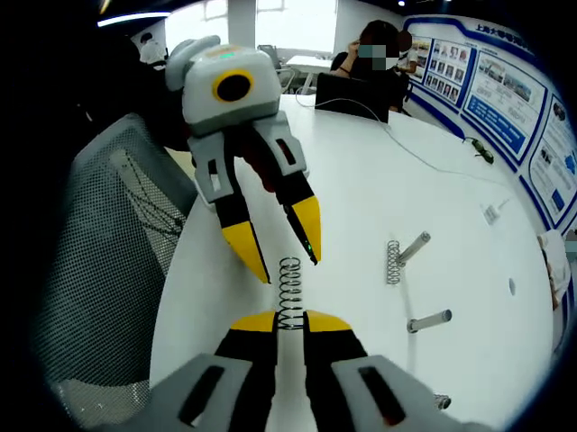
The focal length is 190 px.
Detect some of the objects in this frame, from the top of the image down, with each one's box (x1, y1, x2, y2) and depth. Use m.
1. gray mesh chair: [257, 45, 296, 94]; 1.814 m
2. white table: [287, 55, 332, 94]; 1.393 m
3. black laptop: [316, 73, 389, 122]; 0.413 m
4. metal cylindrical post: [398, 231, 431, 265]; 0.156 m
5. metal cylindrical post: [408, 310, 453, 333]; 0.114 m

